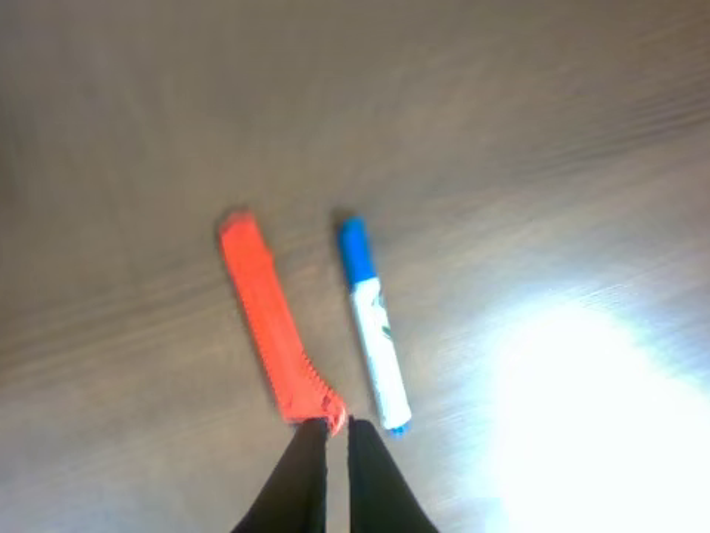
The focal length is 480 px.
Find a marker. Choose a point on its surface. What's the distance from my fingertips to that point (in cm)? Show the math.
Where the fingertips would meet: at (337, 441), depth ≈ 9.5 cm
Marker: at (367, 301), depth ≈ 28.7 cm
Ahead = object depth - fingertip depth = 28.7 - 9.5 = 19.2 cm
Right of the fingertips ≈ 1.7 cm
Down from the fingertips ≈ -1.3 cm
Total distance = √(ahead² + right² + down²) = √(19.2² + 1.7² + (-1.3)²) = 19.3 cm
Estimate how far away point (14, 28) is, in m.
0.274
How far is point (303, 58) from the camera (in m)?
0.282
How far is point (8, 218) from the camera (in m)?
0.286
